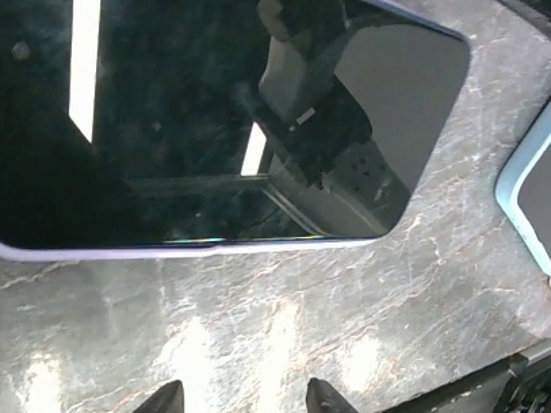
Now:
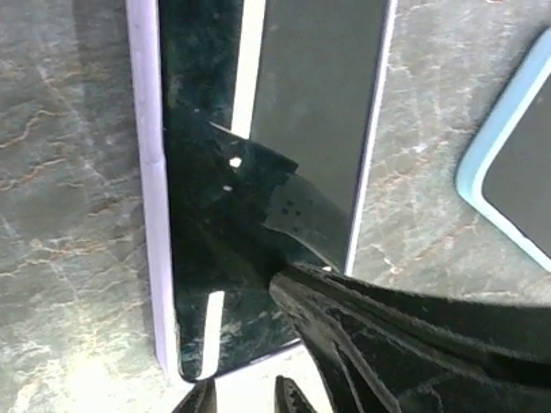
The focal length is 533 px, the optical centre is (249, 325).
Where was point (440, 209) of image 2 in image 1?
[480, 211]
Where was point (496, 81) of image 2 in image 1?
[535, 106]
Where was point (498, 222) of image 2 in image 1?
[520, 226]
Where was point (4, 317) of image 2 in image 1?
[173, 273]
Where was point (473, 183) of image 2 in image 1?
[511, 190]
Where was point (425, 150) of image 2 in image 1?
[479, 160]
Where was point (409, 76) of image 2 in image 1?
[480, 96]
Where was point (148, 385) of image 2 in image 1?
[254, 346]
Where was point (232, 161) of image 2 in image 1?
moved
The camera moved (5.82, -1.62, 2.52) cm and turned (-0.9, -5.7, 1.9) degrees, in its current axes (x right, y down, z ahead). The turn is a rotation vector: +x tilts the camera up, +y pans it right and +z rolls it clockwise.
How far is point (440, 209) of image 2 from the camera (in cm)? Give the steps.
In image 1: (480, 211)
Lens distortion: small
With the camera's turn undone = (480, 211) rotated by (0.9, 5.7, -1.9) degrees = (543, 187)
Shift in x = 543 - 440 = 103 px
Pixels from centre = 543 - 249 = 294 px
Depth = (focal length · move right - pixels from centre · move ahead) / shift = (533 · 5.82 - 294 · 2.52) / 103 = (3102.06 - 740.88) / 103 = 2361.18 / 103 = 22.9 cm
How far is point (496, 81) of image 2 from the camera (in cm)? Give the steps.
In image 1: (535, 106)
Lens distortion: small
With the camera's turn undone = (535, 106) rotated by (0.9, 5.7, -1.9) degrees = (601, 71)
Shift in x = 601 - 496 = 105 px
Pixels from centre = 601 - 249 = 352 px
Depth = (focal length · move right - pixels from centre · move ahead) / shift = (533 · 5.82 - 352 · 2.52) / 105 = (3102.06 - 887.04) / 105 = 2215.02 / 105 = 21.1 cm
